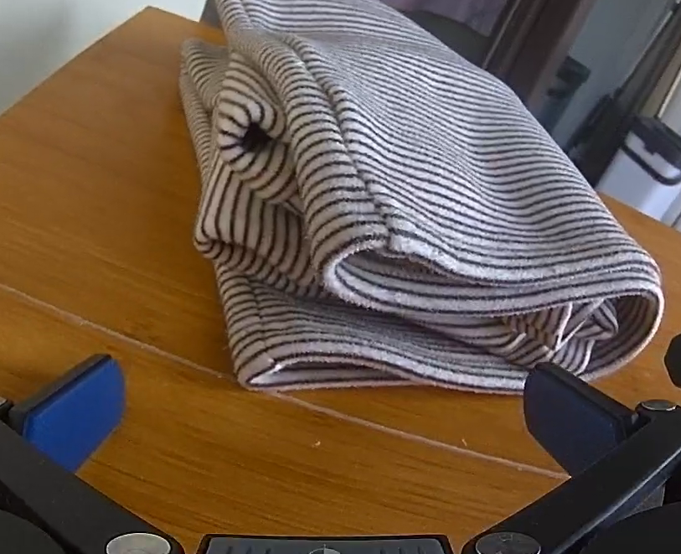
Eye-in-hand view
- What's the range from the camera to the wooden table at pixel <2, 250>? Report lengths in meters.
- Close to 0.169 meters.
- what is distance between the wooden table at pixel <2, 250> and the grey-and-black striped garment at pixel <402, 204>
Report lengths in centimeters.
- Just about 11.9 centimeters.
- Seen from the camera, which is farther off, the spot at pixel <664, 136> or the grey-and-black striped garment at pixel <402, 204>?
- The spot at pixel <664, 136>, by depth.
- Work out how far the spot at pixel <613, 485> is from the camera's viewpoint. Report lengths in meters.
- The spot at pixel <613, 485> sits about 0.075 meters away.
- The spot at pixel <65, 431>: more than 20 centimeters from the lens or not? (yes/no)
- no
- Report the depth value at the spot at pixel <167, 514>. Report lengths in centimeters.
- About 13.5 centimeters from the camera.
